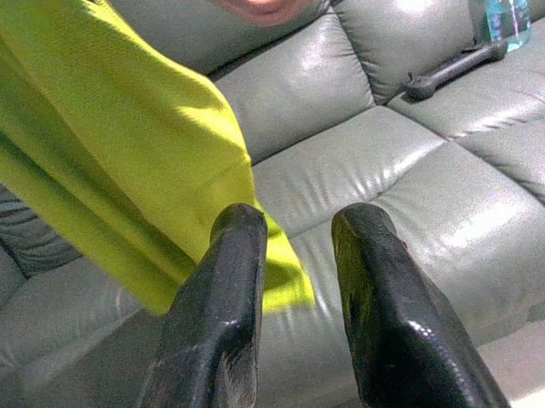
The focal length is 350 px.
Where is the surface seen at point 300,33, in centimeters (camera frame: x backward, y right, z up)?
(-84.3, 5.8, 41.6)

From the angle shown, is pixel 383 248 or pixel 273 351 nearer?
pixel 383 248

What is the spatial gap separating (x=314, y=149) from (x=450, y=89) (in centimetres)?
31.7

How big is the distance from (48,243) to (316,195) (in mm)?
676

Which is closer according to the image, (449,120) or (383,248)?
(383,248)

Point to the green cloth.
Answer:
[111,145]

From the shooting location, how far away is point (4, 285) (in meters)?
0.856

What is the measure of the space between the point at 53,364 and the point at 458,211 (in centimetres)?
70.7

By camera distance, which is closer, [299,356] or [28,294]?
[299,356]

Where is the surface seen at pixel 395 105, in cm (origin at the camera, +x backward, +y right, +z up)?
(-81.3, 28.2, 22.9)

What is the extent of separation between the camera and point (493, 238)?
44.6 cm

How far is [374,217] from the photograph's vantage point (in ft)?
0.294

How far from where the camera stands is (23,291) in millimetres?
849

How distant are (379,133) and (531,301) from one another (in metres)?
0.401

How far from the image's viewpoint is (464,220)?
0.467 m

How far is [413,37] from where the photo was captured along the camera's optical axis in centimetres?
80.7

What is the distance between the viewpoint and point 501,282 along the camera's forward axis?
1.465ft

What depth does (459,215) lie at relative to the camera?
1.557 ft
